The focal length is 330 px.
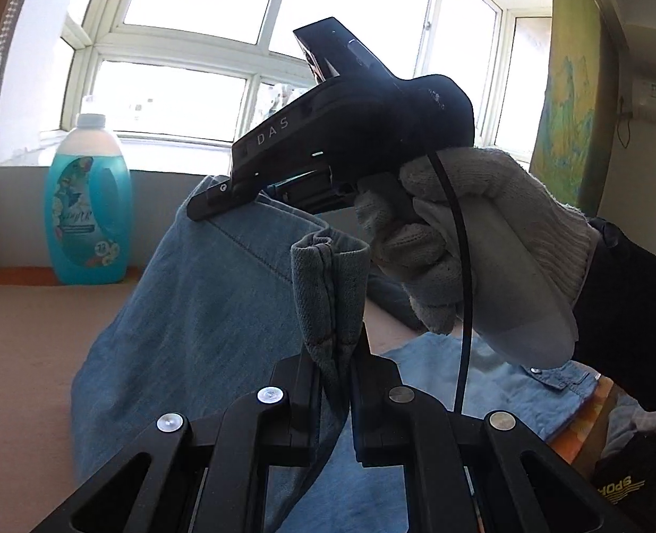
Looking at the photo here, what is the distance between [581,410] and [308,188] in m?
0.498

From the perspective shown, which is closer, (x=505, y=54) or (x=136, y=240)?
(x=136, y=240)

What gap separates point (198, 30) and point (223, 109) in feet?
1.180

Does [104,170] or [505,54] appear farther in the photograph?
[505,54]

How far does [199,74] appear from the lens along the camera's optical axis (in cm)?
107.2

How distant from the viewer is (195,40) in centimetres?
97.8

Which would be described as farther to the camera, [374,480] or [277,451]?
[374,480]

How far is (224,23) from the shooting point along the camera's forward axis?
999 mm

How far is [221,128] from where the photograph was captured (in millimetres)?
1212

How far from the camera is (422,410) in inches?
2.84

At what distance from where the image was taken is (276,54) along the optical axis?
112.2 cm

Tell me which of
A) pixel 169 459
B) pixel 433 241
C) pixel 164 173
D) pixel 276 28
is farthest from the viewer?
pixel 276 28

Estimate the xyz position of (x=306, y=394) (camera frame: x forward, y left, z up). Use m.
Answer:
(0.083, 0.006, -0.034)

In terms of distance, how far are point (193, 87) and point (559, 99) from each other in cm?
155.8

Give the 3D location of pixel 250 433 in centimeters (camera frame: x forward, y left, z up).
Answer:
(6.5, 1.7, -3.7)

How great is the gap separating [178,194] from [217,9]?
1.016 metres

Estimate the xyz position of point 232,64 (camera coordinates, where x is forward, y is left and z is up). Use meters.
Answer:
(1.075, 0.382, 0.782)

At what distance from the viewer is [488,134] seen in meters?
1.931

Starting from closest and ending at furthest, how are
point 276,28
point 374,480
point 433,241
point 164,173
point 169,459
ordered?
point 169,459, point 433,241, point 374,480, point 164,173, point 276,28

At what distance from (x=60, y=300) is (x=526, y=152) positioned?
2.327 meters

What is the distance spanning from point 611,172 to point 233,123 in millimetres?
2403

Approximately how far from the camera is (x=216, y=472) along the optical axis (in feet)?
0.172

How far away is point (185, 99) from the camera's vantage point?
1.095 m
